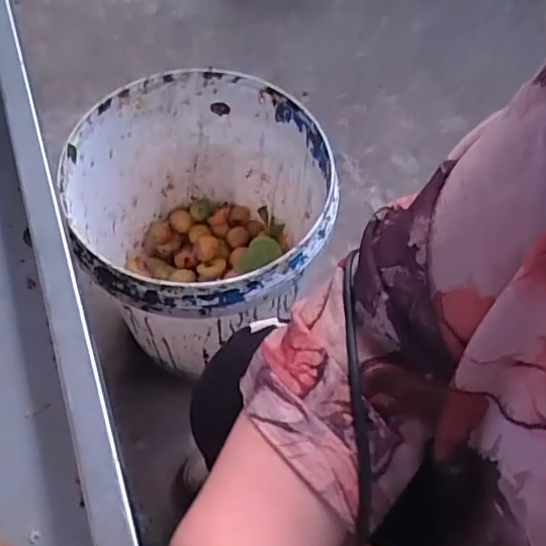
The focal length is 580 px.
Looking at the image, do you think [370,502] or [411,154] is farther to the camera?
[411,154]

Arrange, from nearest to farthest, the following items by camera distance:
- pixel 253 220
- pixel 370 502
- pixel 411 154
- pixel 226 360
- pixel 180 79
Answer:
pixel 370 502 → pixel 226 360 → pixel 180 79 → pixel 253 220 → pixel 411 154

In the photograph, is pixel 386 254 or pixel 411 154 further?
pixel 411 154

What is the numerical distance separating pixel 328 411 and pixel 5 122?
0.438 metres

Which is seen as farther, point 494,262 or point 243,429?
point 243,429

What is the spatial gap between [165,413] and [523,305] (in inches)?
26.76

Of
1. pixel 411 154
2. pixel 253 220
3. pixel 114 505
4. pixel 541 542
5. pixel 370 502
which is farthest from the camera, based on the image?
pixel 411 154

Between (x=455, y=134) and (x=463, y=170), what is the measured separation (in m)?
0.887

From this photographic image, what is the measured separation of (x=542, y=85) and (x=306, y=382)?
6.76 inches

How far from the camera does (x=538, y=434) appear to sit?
9.81 inches

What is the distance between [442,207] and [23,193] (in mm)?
376

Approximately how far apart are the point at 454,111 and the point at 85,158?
2.484 feet

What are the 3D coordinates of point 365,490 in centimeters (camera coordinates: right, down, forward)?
(4.6, 10.9, 28.9)

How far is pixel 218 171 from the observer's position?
784 mm

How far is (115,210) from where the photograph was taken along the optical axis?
76.0 cm

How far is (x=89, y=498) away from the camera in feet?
1.229

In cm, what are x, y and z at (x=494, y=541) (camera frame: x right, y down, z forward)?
(10.4, 12.6, 27.1)

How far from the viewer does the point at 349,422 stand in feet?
0.939

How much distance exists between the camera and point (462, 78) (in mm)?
1148

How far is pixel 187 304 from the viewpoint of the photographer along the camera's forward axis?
582 mm

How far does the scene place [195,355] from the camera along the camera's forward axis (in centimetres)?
75.2

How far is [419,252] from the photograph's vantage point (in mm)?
277

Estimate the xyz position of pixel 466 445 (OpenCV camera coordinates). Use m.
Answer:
(0.104, 0.093, 0.311)
